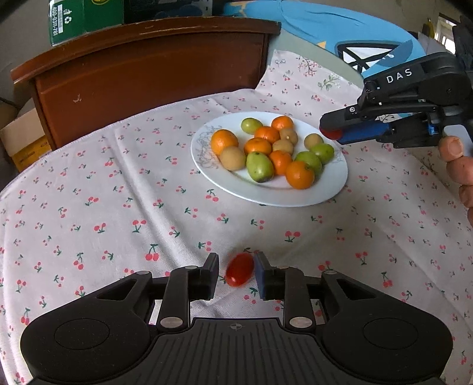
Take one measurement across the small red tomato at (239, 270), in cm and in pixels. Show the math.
Physical span ≈ 2.6 cm
Edges: (236, 286), (243, 252)
Span in the image = √((243 - 236)² + (286 - 252)²) = 35 px
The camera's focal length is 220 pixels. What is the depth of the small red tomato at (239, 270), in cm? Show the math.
Distance from the camera = focal length × physical span / span in the image = 220 × 2.6 / 35 = 16.3 cm
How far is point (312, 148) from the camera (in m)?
0.258
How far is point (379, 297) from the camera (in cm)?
6.6
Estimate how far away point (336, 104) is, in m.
0.328
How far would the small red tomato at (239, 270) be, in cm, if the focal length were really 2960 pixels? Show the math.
Distance from the camera = focal length × physical span / span in the image = 2960 × 2.6 / 35 = 219.9 cm
